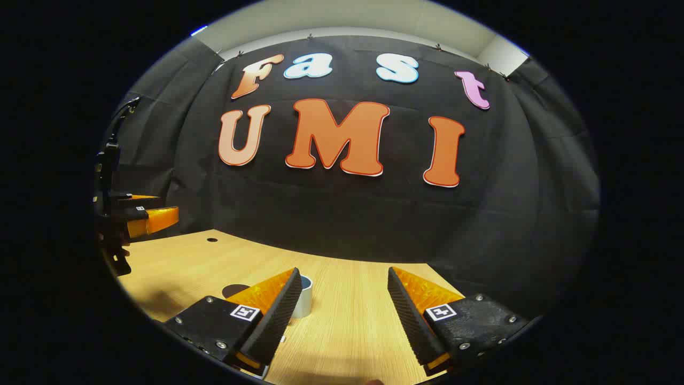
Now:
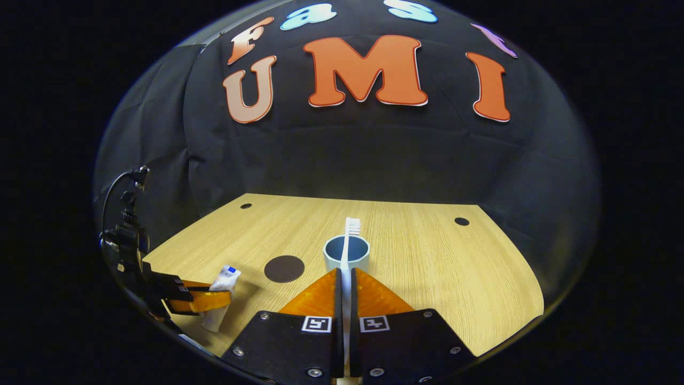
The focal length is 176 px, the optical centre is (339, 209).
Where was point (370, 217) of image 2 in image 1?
[322, 269]
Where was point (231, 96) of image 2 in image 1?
[224, 134]
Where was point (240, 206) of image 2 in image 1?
[207, 238]
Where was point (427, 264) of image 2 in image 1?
[366, 309]
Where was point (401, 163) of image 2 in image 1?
[353, 224]
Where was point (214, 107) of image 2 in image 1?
[206, 139]
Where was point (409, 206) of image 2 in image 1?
[358, 262]
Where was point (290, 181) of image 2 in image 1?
[255, 227]
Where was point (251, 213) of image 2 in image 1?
[216, 247]
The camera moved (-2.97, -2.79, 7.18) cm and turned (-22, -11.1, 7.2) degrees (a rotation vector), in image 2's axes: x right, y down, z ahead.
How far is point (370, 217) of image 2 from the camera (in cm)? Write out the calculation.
In image 1: (322, 269)
Lens distortion: too large to triangulate
Depth ≈ 54.3 cm
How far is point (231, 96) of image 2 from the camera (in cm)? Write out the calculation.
In image 1: (224, 134)
Lens distortion: too large to triangulate
Depth ≈ 47.1 cm
